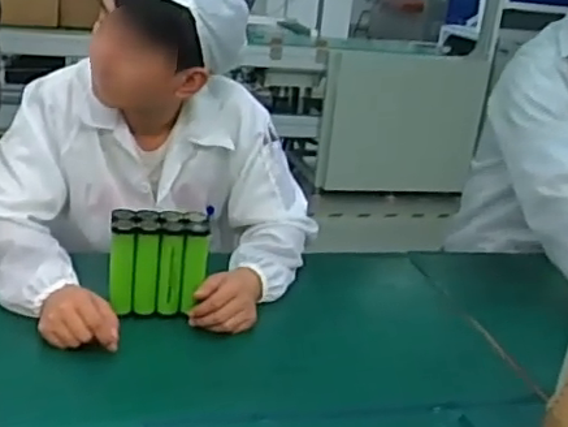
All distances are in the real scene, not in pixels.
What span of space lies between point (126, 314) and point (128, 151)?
30.5 cm

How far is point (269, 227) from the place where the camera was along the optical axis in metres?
1.233

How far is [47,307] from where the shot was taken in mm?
946

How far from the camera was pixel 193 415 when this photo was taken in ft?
3.003

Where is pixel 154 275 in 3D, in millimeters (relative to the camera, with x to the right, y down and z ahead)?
(-186, 88, 1030)

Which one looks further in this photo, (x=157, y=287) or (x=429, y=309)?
(x=429, y=309)

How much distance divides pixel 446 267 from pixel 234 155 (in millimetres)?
501

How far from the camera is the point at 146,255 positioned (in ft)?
3.305

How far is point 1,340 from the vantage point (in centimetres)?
98.4

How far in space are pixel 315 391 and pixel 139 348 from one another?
250 millimetres

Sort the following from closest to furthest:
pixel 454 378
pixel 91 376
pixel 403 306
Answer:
1. pixel 91 376
2. pixel 454 378
3. pixel 403 306

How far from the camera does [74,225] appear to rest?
1.233m

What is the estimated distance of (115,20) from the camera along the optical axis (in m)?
1.032

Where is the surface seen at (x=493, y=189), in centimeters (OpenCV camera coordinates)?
(43.5, -5.0, 152.1)

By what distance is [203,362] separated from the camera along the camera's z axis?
1.004 metres

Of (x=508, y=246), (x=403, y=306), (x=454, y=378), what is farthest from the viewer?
(x=508, y=246)

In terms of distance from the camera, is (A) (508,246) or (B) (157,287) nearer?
(B) (157,287)

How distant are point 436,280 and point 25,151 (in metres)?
0.768

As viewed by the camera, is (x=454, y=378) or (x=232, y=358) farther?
(x=454, y=378)

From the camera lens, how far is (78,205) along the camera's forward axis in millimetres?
1213

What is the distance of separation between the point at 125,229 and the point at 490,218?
0.872 metres

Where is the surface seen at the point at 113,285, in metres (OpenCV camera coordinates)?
(-0.242, 0.103, 1.022)

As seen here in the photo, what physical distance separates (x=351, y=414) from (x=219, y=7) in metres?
0.582
